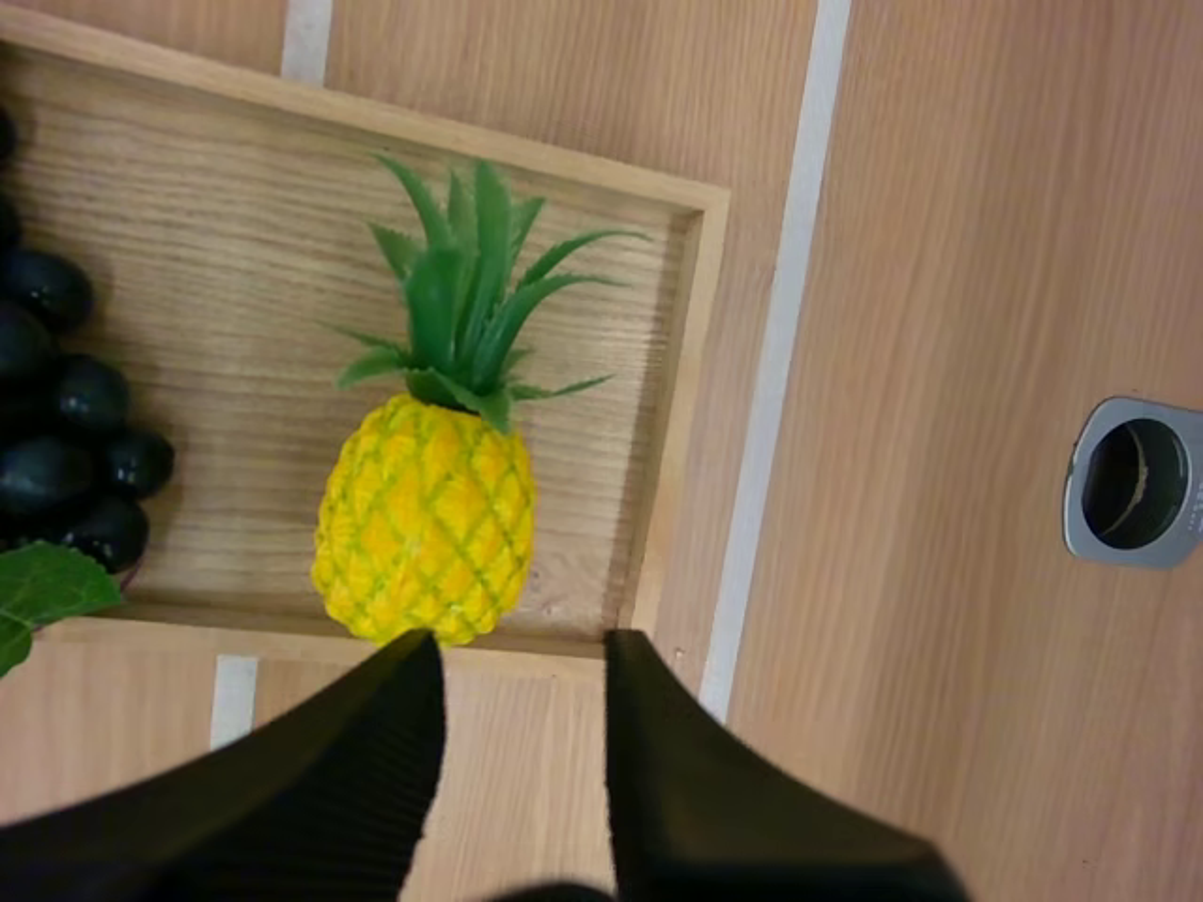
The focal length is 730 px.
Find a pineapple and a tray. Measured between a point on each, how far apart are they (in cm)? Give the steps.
Pineapple: pixel (427, 506), depth ~ 17.4 cm
Tray: pixel (215, 188), depth ~ 20.4 cm
Offset across the image ~ 11.1 cm
Depth offset = 20.4 - 17.4 = 3.0 cm
Total distance = sqrt(offset across the image**2 + depth offset**2) = sqrt(11.1**2 + 3.0**2) = 11.5 cm
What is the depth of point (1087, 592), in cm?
30.1
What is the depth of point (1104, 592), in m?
0.303
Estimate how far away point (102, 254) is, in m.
0.200
